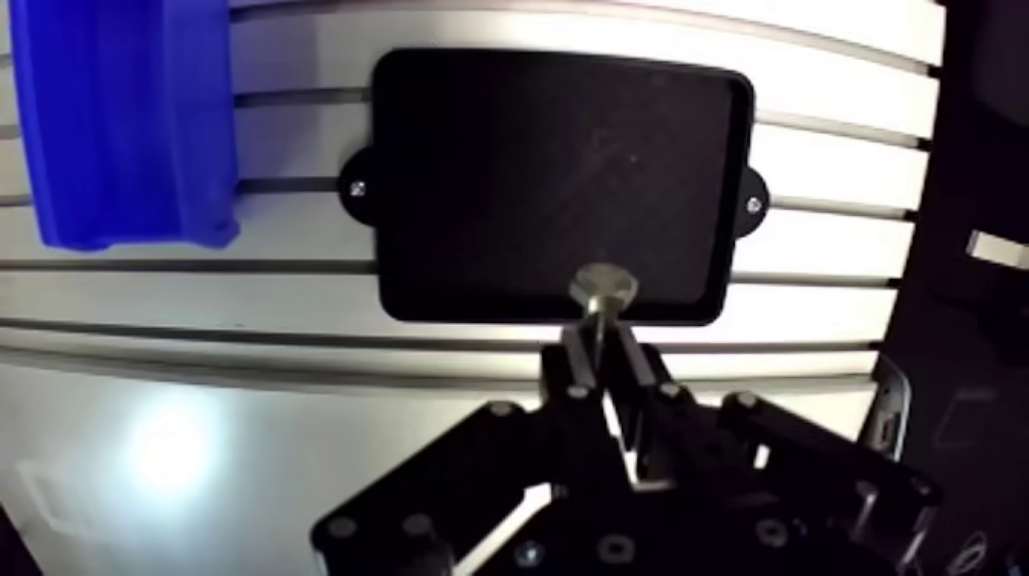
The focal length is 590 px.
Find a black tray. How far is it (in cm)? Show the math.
Location: (552, 167)
Edges: (550, 324), (554, 53)
Size in pixels = √((554 − 550)² + (324 − 53)²) = 271 px
Physical size ≈ 15.1 cm
Distance from the camera = focal length × physical size / size in pixels = 590 × 15.1 / 271 = 32.9 cm
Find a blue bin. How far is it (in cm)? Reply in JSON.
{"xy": [129, 121], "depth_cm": 29.2}
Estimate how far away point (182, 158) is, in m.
0.240
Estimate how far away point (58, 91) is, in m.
0.242
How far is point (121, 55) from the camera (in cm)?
27.5
